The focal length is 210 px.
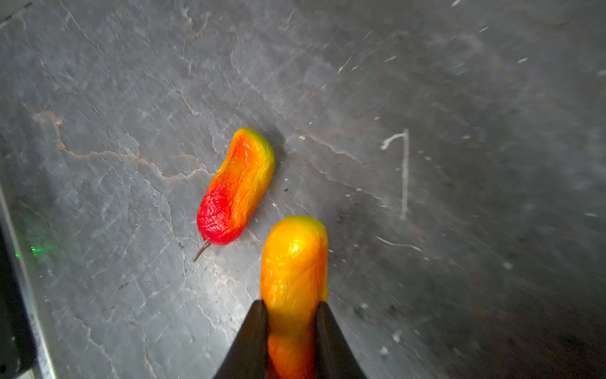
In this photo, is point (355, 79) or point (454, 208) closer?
point (454, 208)

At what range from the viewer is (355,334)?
15.3 centimetres

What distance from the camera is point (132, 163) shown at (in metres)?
0.193

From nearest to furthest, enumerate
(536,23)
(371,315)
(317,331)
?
(317,331)
(371,315)
(536,23)

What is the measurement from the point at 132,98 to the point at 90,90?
0.048 metres

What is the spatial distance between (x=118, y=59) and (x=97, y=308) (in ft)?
0.717

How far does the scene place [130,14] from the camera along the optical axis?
22.1 cm

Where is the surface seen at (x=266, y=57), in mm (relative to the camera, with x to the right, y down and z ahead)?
(-25, -112, 195)

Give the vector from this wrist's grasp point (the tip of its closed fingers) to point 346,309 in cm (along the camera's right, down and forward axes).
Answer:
(3.9, 3.3, 6.2)

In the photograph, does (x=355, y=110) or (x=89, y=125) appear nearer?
(x=355, y=110)

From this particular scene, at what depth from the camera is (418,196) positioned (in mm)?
164

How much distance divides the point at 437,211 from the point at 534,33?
162 millimetres

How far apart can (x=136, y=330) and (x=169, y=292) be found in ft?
0.123

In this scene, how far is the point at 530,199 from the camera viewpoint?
0.510 ft

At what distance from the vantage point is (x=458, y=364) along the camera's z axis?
5.68 inches

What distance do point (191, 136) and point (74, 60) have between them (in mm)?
160

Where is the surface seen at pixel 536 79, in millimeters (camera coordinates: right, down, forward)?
(191, -80, 168)

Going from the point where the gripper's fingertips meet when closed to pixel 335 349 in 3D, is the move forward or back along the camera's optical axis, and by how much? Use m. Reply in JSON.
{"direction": "back", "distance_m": 0.025}

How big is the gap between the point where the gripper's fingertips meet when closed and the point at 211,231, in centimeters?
7.8

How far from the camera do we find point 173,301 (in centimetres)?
17.0

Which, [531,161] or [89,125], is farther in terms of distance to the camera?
[89,125]

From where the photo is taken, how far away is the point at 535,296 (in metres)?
0.146

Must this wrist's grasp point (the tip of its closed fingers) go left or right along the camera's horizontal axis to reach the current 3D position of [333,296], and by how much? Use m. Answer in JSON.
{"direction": "right", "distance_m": 0.030}

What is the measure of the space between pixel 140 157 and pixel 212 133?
2.75 inches

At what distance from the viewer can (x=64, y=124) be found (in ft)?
0.681

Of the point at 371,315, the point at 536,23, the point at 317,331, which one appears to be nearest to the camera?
the point at 317,331

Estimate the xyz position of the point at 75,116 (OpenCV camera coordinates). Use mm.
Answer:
(-214, -65, 208)
